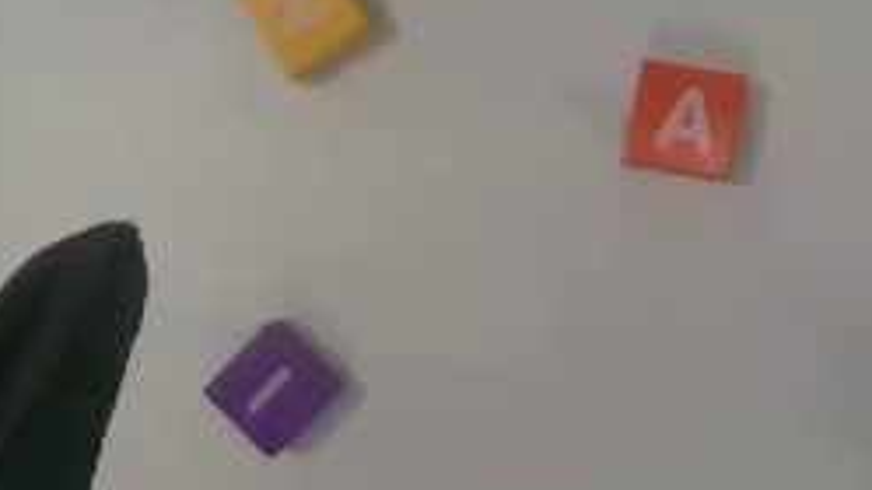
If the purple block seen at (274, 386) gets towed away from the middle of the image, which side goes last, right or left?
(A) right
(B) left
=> A
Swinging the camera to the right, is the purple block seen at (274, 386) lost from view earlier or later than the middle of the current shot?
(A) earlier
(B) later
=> A
